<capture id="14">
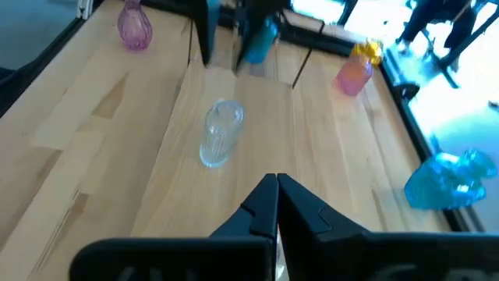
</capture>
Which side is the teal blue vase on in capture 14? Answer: right
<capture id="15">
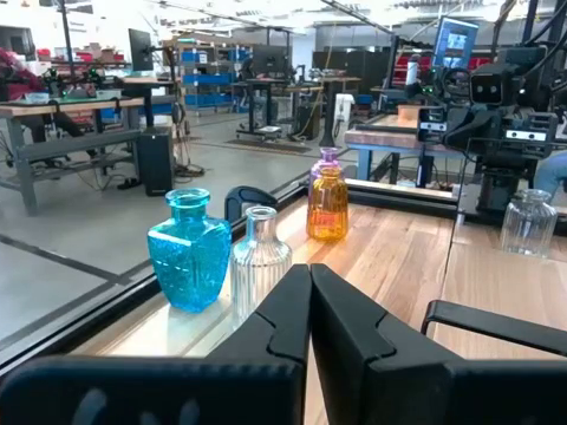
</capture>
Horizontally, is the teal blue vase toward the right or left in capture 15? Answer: left
